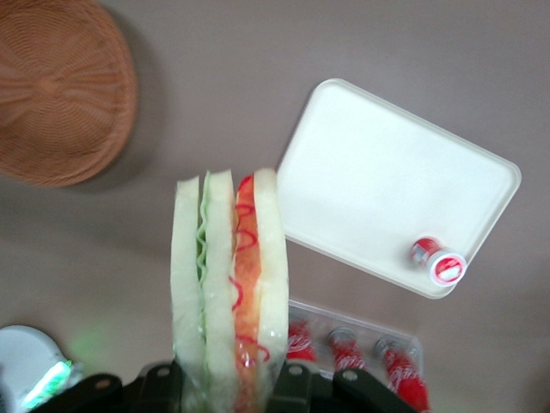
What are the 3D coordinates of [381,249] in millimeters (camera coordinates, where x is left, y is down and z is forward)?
(-181, 68, 582)

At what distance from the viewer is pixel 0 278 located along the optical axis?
60.3 centimetres

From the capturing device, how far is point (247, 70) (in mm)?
514

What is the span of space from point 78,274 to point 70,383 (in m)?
0.225

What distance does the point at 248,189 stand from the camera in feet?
0.536

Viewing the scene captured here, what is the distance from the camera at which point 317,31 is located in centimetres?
49.9

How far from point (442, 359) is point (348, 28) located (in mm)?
613

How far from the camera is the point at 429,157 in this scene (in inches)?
21.28

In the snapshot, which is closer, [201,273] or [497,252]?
[201,273]

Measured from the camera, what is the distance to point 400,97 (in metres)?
0.521

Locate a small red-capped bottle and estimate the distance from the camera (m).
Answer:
(436,262), 0.514 m

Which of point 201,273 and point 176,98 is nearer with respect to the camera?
point 201,273

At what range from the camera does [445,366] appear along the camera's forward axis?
64.2cm

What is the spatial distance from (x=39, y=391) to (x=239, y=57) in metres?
0.708

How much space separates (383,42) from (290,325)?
19.03 inches

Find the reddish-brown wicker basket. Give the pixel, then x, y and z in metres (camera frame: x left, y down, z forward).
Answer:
(60,90), at (0.330, -0.183, 0.504)

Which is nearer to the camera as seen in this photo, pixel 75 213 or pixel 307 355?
pixel 307 355

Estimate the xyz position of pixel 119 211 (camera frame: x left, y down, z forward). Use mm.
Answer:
(270, 0, 570)

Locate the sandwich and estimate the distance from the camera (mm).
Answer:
(228, 284), 135 mm

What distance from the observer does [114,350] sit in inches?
25.15

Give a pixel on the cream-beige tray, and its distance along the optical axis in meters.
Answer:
(387,185), 0.553 meters
